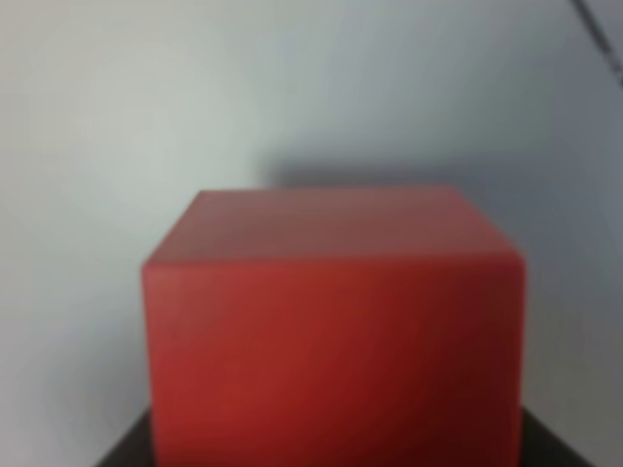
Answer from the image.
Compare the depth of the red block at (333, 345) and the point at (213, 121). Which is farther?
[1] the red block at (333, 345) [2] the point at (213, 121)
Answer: 2
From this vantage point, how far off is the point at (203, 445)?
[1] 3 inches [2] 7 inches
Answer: 1
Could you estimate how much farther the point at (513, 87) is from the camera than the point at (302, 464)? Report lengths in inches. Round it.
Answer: 2 inches
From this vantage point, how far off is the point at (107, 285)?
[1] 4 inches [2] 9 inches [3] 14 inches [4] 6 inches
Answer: 4
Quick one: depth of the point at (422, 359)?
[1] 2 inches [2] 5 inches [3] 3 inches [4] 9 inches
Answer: 3
